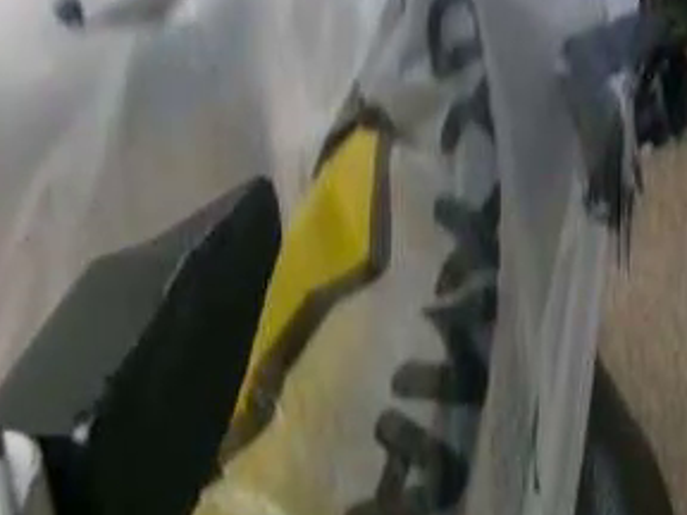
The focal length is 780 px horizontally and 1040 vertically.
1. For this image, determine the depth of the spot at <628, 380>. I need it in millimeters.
392 mm
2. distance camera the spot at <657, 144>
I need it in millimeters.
424 mm
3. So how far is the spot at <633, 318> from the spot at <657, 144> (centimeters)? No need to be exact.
8 cm
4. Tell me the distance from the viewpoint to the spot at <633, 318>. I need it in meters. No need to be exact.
0.40 m
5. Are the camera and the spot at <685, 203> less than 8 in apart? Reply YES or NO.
NO
